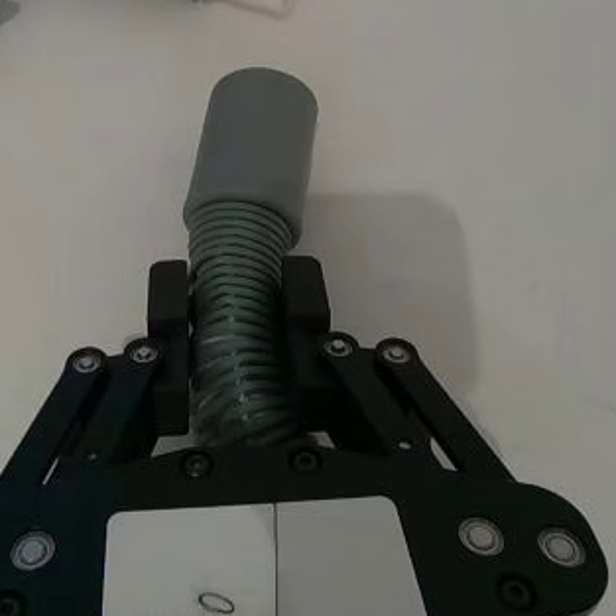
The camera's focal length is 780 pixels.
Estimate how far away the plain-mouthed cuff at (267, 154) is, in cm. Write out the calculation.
True size ≈ 2.6 cm
Opposite edges: (199, 142), (310, 162)
Size in pixels = √((310 - 199)² + (162 - 142)²) = 113 px
Distance = focal length × true size / size in pixels = 780 × 2.6 / 113 = 17.9 cm
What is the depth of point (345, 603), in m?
0.10
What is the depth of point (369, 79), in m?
0.21
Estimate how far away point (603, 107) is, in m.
0.20
